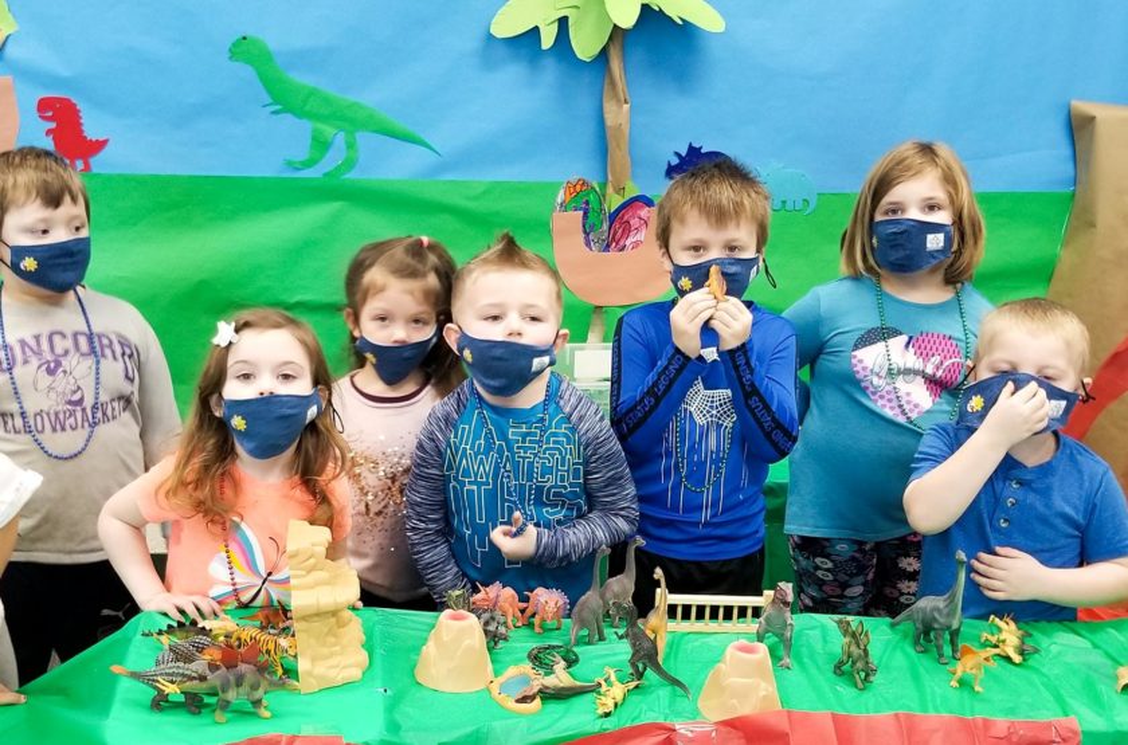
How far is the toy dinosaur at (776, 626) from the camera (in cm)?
170.8
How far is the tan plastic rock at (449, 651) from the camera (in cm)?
164.2
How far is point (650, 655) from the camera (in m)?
1.63
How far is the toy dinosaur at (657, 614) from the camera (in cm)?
168.8
